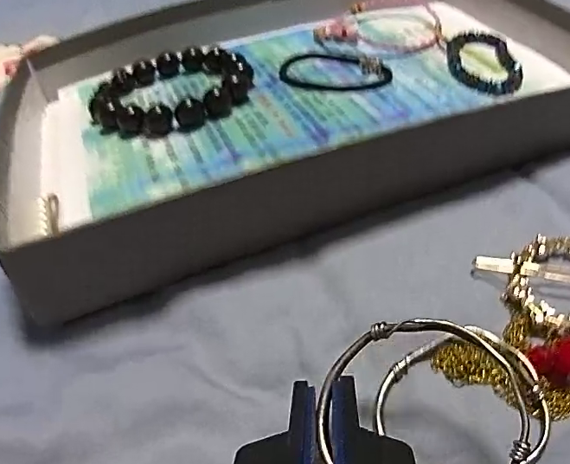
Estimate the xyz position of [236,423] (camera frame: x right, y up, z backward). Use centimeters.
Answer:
(-1.3, -5.1, -13.5)

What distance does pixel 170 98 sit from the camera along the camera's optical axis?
0.276 metres

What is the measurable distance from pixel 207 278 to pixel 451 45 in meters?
0.213

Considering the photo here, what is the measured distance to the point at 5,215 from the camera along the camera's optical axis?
0.177m

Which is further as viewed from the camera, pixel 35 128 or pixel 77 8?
pixel 77 8

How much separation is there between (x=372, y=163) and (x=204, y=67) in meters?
0.157

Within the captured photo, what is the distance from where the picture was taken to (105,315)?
0.553 ft

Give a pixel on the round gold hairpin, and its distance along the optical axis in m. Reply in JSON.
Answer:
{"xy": [565, 280], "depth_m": 0.156}

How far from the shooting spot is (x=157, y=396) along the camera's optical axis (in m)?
0.142

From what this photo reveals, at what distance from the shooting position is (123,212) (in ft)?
0.493

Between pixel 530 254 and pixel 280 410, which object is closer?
pixel 280 410

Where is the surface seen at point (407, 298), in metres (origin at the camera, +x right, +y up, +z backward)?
(0.038, -0.020, -0.161)

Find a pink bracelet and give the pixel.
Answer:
(396, 29)

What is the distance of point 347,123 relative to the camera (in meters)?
0.240

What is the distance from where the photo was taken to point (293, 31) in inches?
12.80

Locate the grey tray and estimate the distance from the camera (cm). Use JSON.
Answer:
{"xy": [326, 207], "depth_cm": 17.8}

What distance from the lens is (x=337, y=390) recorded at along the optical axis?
0.369 ft

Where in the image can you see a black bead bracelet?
[176,99]

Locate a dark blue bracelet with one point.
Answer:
(487,64)

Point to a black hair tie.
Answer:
(335, 74)

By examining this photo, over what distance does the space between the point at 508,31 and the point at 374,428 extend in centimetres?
27.5

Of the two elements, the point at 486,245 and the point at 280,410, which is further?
the point at 486,245

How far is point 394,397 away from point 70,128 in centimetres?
21.5
